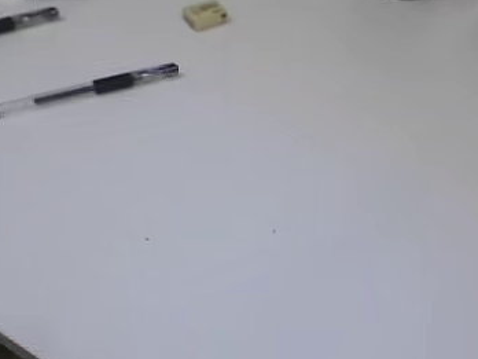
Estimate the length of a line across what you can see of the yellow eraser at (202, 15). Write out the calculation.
Real size ≈ 3.4 cm
Endpoints: (187, 20), (224, 8)
Apparent size = √((224 − 187)² + (20 − 8)²) = 39 px
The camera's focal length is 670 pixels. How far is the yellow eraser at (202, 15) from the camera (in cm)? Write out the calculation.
Depth = focal length × real size ÷ apparent size = 670 × 3.4 ÷ 39 = 58.4 cm
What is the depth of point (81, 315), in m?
0.40
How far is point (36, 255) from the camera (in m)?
0.43
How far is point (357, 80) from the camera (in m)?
0.55
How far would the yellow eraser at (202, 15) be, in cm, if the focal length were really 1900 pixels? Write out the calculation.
Depth = focal length × real size ÷ apparent size = 1900 × 3.4 ÷ 39 = 165.6 cm
